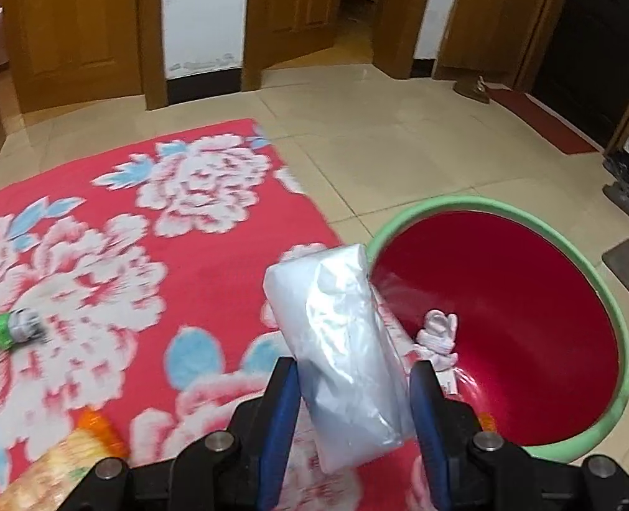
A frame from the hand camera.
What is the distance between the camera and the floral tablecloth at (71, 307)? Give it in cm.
Its depth is about 20.7 centimetres.
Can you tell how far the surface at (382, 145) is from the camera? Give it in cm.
Depth: 143.3 centimetres.
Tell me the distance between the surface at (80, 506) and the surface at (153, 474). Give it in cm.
The distance is about 2.0 centimetres.
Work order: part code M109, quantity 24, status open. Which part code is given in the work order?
The part code in the work order is M109.
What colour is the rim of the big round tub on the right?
The rim of the tub is light green.
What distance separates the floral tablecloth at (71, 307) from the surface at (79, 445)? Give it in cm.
The distance is about 10.0 centimetres.
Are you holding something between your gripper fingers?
Yes, a plastic-wrapped package.
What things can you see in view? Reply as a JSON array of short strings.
["white plastic-wrapped package", "black gripper fingers", "red floral cloth", "round tub with a green rim", "small white figure-shaped item", "orange and yellow packet", "green object with a grey end", "wooden doors", "tiled floor", "dark red doormat", "shoes"]
